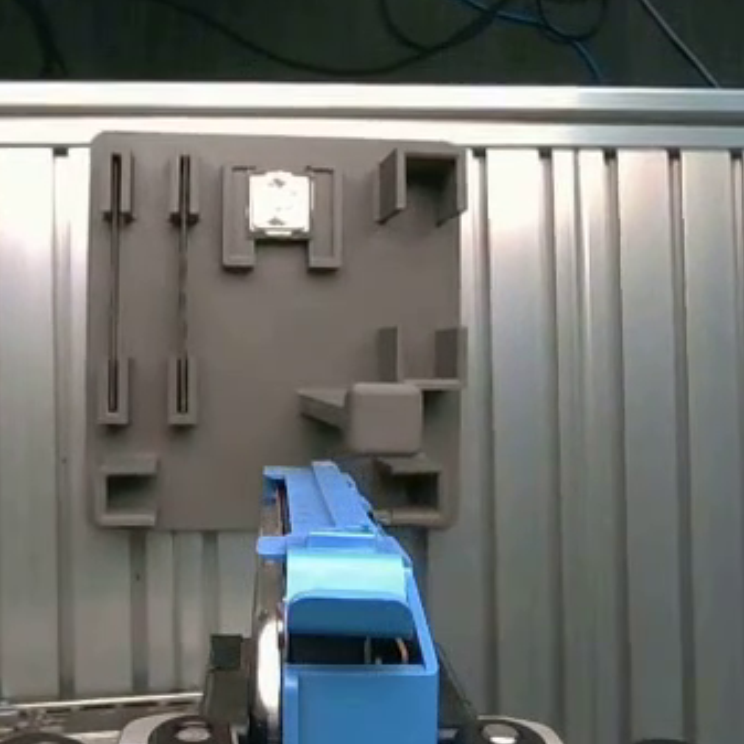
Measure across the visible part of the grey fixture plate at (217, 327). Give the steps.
Physical span ≈ 19.8 cm
Edges: (88, 329), (466, 337)
Span in the image = sqrt((466 - 88)^2 + (337 - 329)^2) = 378 px
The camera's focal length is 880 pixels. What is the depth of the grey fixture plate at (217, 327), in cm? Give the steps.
Depth = focal length * physical span / span in the image = 880 * 19.8 / 378 = 46.1 cm
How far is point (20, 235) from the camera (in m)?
0.475
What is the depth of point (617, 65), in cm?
132.7
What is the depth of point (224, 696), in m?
0.128
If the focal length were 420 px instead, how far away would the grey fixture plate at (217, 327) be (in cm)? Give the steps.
Depth = focal length * physical span / span in the image = 420 * 19.8 / 378 = 22.0 cm
